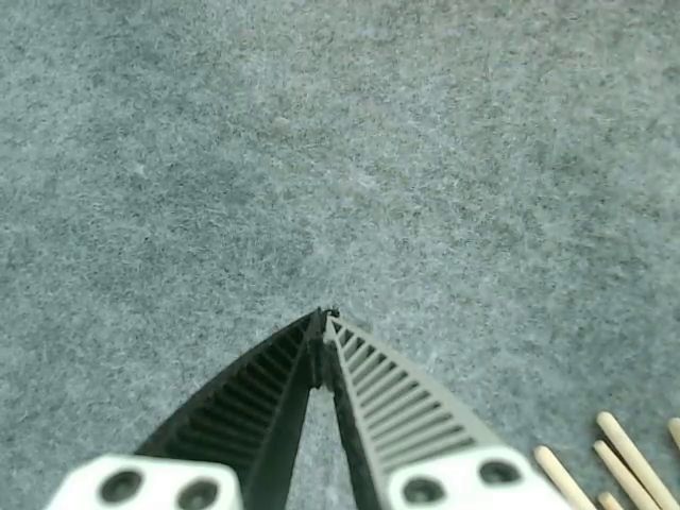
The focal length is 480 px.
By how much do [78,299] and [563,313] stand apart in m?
0.179

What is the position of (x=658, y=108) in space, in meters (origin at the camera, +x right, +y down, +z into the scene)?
(0.124, -0.056, 0.187)

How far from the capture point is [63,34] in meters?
0.203

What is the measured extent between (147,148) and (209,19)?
0.200ft

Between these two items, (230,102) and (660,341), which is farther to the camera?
(230,102)

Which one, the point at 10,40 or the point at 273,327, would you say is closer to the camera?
the point at 273,327

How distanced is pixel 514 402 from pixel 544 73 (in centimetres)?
12.7

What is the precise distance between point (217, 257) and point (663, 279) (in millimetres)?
164

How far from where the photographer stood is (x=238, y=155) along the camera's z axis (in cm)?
18.9

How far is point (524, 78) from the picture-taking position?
7.51 inches

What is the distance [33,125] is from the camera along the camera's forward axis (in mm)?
196

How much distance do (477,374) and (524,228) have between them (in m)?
0.057

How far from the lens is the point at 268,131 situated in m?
0.191

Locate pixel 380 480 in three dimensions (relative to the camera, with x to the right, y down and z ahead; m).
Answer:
(0.007, 0.036, 0.077)

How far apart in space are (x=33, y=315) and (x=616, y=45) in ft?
0.821

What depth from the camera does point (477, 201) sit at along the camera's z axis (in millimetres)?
182

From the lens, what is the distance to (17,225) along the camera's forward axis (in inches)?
7.40

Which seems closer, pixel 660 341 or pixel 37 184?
pixel 660 341

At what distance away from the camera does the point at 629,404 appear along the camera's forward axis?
0.167 meters

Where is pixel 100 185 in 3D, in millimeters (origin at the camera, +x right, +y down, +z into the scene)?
(-94, -27, 190)

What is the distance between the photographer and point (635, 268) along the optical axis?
176mm
